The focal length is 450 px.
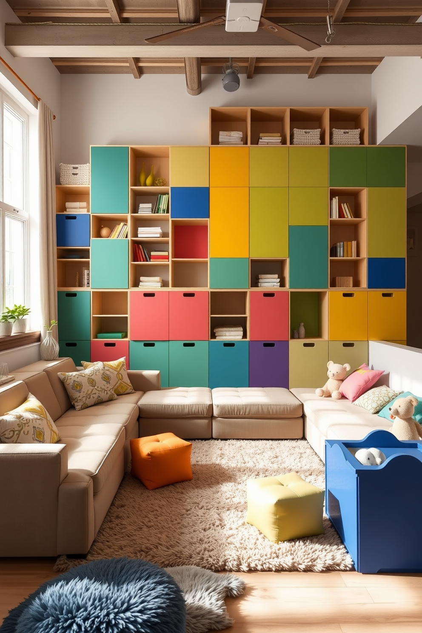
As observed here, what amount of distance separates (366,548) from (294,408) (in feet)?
5.53

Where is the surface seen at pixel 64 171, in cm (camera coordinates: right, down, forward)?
(-150, -149, 459)

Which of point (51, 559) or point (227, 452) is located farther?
point (227, 452)

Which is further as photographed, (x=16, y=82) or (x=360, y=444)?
(x=16, y=82)

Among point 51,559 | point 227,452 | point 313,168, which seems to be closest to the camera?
point 51,559

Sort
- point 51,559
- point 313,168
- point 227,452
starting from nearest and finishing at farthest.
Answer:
1. point 51,559
2. point 227,452
3. point 313,168

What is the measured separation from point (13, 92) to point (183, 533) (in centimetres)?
359

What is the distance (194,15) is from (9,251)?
239cm

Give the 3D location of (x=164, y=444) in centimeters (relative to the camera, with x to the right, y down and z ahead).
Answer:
(-28, 78, 274)

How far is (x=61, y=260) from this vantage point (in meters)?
4.56

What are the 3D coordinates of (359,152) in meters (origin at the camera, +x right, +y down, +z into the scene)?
(1.47, -1.63, 4.46)

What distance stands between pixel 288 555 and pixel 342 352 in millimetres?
2792

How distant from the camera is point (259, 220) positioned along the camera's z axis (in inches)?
177

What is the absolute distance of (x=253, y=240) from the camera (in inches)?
177

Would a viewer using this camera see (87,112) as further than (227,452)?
Yes

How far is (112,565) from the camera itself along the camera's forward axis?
1503 millimetres

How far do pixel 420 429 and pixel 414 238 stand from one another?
4.28 m

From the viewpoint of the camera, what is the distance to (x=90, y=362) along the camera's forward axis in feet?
14.8

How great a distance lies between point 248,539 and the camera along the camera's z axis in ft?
6.92

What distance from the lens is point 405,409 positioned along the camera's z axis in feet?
8.41

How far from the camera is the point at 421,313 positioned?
6.09 m

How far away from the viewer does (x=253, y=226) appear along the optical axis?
14.7 feet

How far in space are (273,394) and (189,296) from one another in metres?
1.36
